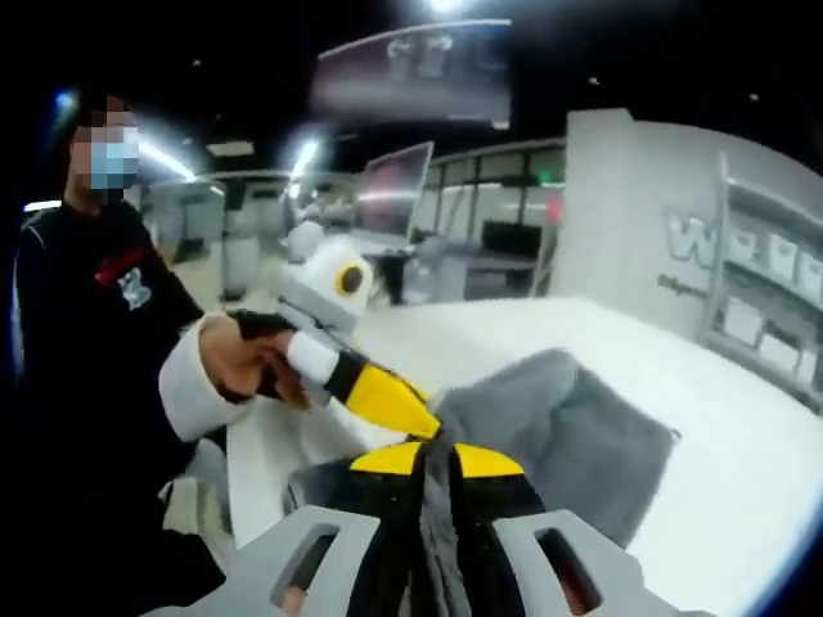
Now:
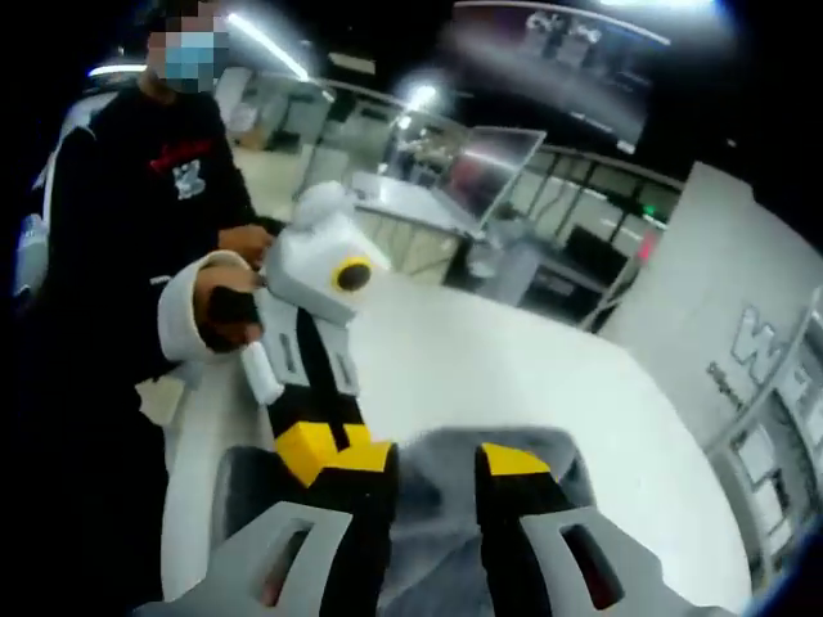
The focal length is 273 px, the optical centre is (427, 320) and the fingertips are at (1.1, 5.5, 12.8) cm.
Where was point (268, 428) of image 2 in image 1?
[310, 448]
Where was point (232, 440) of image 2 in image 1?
[286, 467]
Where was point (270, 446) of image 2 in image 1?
[321, 460]
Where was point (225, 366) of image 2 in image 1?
[249, 416]
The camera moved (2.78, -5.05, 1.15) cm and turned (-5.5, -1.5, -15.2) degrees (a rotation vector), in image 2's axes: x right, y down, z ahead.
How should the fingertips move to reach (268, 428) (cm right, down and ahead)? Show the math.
In image 1: (310, 448)
Lens distortion: too large to triangulate
Estimated depth ≈ 21.0 cm
Right of the camera ≈ -15.0 cm
Down from the camera ≈ 10.2 cm
Offset = (right, down, depth) - fingertips = (-15.0, 10.2, 21.0) - (1.1, 5.5, 12.8) = (-16.1, 4.7, 8.2) cm
Between the fingers? no
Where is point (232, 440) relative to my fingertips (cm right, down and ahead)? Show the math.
In image 1: (286, 467)
Lens distortion: too large to triangulate
Estimated depth ≈ 17.9 cm
Right of the camera ≈ -17.4 cm
Down from the camera ≈ 10.7 cm
Offset = (right, down, depth) - fingertips = (-17.4, 10.7, 17.9) - (1.1, 5.5, 12.8) = (-18.5, 5.2, 5.1) cm
Between the fingers? no
